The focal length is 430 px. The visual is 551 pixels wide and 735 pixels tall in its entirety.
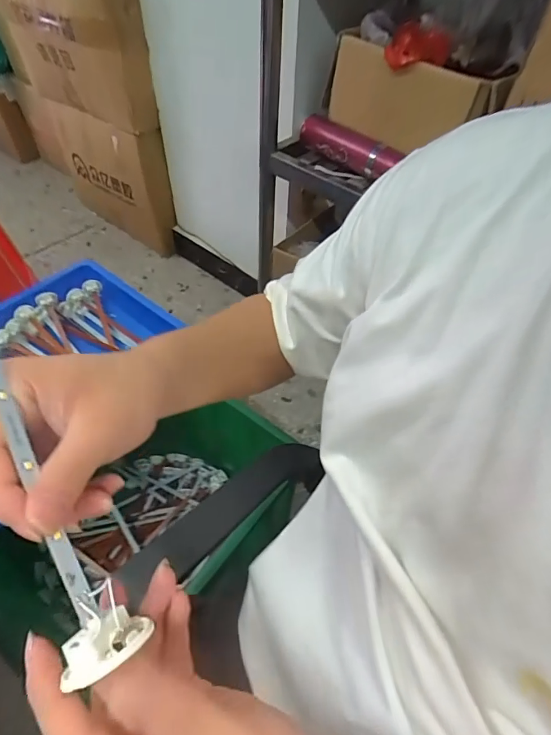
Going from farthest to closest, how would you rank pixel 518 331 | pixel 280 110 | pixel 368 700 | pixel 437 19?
pixel 280 110, pixel 437 19, pixel 368 700, pixel 518 331

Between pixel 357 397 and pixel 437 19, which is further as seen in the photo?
pixel 437 19

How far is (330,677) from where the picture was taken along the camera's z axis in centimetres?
33.0

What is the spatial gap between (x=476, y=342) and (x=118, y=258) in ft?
5.518

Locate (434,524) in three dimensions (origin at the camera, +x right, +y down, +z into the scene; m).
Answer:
(0.096, 0.094, 0.257)

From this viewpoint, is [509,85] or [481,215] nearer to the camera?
[481,215]

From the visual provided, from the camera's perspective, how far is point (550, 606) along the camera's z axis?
0.198 meters

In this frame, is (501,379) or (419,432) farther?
(419,432)

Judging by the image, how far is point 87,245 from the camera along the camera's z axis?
5.612 feet

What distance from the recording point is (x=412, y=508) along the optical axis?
27.3cm

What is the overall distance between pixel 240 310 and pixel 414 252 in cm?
19.5

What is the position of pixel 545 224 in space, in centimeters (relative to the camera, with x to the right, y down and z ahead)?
(12.2, -6.4, 19.3)

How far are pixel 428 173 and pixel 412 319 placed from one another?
3.31 inches

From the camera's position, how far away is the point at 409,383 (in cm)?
24.4

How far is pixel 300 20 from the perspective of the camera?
35.55 inches

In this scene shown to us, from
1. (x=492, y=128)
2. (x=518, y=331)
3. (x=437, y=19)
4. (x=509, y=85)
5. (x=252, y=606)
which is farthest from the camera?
(x=437, y=19)

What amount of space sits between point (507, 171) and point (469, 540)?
19.3cm

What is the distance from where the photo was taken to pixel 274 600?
0.393 m

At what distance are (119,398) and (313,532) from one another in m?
0.262

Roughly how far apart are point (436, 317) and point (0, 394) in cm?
21.7

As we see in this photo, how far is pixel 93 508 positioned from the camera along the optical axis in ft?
0.672

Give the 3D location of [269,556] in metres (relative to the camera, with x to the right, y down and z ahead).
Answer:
(-0.006, 0.187, 0.423)

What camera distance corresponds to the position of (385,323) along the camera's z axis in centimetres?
25.4
